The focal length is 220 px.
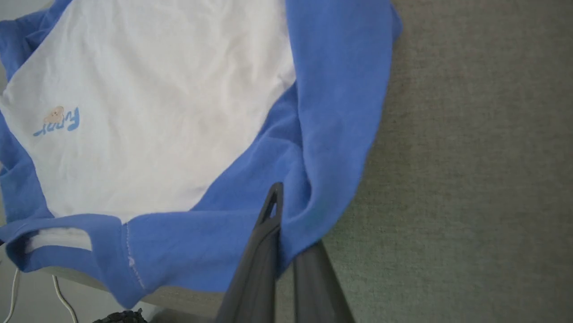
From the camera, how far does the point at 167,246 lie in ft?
0.404

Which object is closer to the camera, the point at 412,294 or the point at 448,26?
the point at 412,294

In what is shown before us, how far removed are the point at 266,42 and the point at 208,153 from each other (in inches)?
3.40

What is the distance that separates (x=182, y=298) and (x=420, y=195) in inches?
6.21

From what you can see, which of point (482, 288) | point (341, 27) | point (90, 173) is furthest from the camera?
point (90, 173)

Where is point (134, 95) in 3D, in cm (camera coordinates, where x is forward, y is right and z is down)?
(18.3, -12.5, -5.4)

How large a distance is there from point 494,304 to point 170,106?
22.1 cm

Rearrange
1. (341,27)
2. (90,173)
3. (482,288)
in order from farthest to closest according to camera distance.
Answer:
(90,173)
(341,27)
(482,288)

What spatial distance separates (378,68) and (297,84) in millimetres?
43

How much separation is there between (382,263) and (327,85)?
0.097 meters

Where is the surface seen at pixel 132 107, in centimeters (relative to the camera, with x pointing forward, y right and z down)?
(18.0, -12.5, -4.3)

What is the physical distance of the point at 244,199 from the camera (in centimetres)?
12.7

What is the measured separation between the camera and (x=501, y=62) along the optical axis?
0.369 feet

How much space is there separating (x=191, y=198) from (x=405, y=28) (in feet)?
0.563

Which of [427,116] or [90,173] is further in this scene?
[90,173]

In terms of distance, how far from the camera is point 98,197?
17.2cm

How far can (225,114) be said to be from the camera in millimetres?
149

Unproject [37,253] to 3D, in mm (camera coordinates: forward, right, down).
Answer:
(163, -193, 73)

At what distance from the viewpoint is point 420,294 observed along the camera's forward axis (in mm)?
102

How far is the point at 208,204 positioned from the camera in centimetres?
13.3

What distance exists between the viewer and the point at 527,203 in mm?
97

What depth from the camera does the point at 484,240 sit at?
0.326ft

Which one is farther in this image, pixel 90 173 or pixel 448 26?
pixel 90 173
